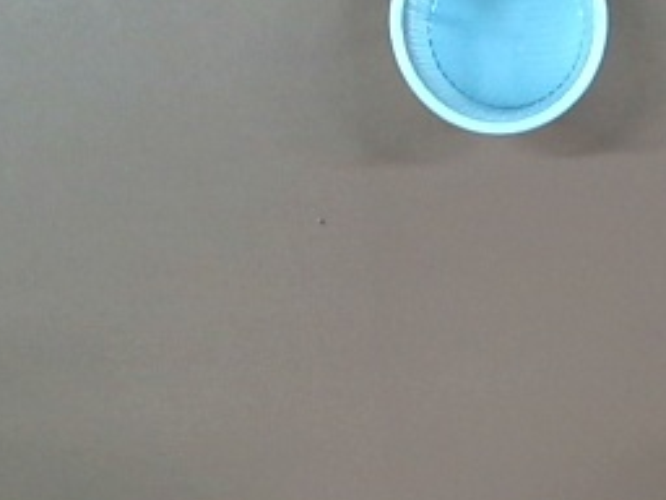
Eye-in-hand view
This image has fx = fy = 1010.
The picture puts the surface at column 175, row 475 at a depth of 0.603 m.
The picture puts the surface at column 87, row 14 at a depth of 0.563 m.
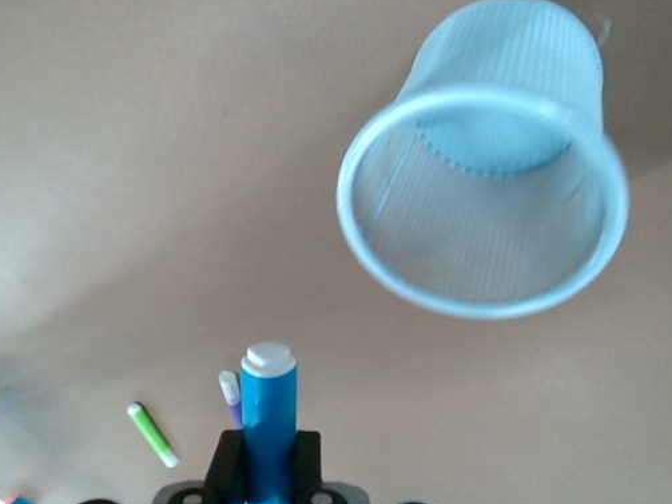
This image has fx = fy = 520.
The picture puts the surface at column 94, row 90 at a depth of 0.312 m.
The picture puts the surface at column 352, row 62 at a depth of 0.251 m.
